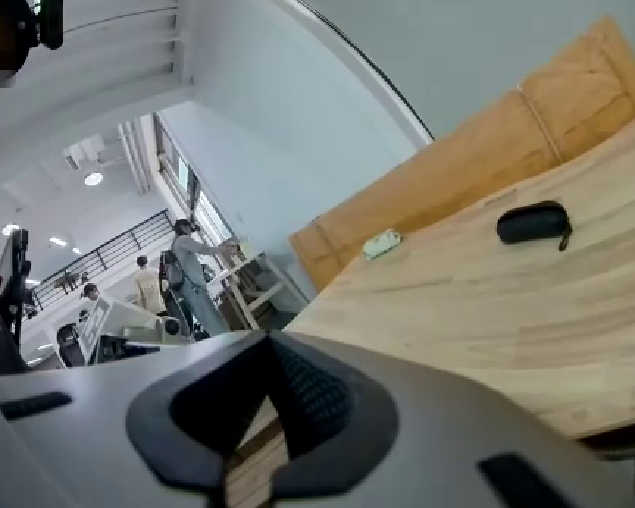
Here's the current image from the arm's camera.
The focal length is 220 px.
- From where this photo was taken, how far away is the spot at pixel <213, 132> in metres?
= 1.69
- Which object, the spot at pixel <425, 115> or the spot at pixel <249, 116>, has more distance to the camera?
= spot at pixel <249, 116>
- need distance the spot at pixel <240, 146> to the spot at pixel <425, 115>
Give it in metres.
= 1.34
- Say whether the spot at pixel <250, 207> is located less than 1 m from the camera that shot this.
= no
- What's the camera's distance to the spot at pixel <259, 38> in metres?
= 0.86
